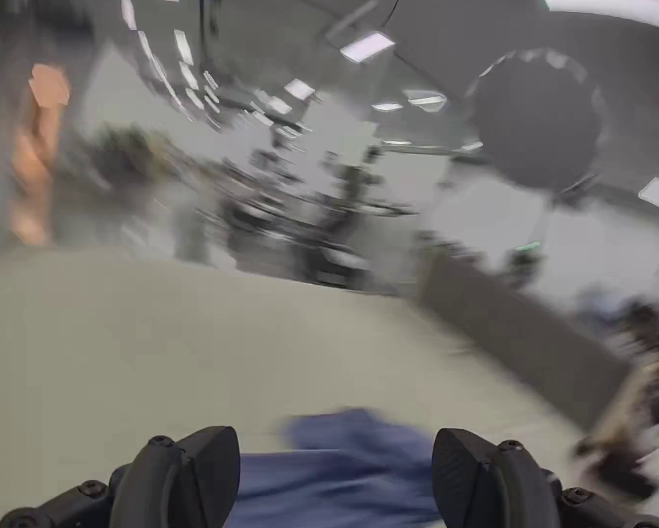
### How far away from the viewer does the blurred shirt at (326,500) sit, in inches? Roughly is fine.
11 in

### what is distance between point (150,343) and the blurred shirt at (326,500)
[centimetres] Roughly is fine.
50 cm

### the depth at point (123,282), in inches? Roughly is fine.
31 in

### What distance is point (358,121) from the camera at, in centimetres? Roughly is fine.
607 cm

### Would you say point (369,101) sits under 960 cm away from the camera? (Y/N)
Y

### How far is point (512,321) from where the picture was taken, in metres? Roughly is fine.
0.98 m

